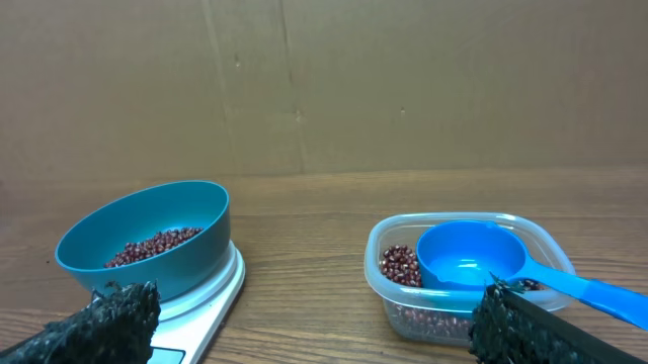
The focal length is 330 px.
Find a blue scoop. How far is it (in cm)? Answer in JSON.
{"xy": [467, 249], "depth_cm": 31.9}
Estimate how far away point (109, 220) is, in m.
0.38
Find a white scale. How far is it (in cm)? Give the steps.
Pixel: (194, 312)
Endpoints: (179, 296), (222, 321)
Span in pixels = √((222 - 179)² + (321 - 296)²) = 50 px
Physical span ≈ 4.8 cm
Distance from the camera = focal length × physical span / span in pixels = 330 × 4.8 / 50 = 31.7 cm
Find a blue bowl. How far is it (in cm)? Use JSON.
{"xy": [176, 205], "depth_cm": 42.0}
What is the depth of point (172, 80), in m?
0.64
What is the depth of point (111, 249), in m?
0.38
